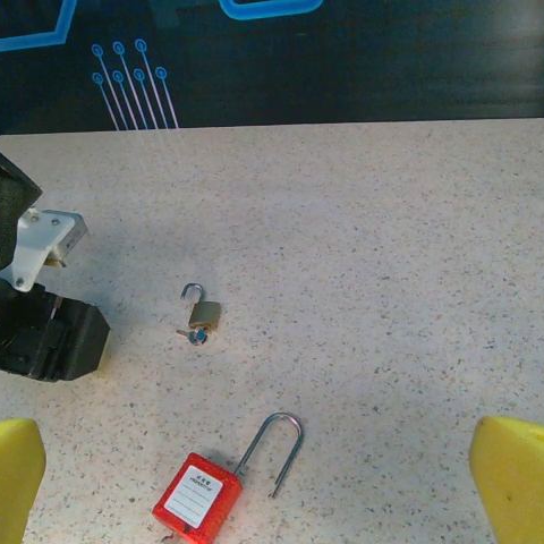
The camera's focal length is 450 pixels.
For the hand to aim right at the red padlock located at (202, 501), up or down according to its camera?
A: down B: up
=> A
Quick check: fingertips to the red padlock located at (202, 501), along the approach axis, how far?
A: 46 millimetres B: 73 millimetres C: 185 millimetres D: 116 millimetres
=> D
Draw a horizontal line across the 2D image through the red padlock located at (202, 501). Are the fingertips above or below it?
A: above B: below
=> A
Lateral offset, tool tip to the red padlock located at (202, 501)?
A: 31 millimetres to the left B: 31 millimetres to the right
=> A
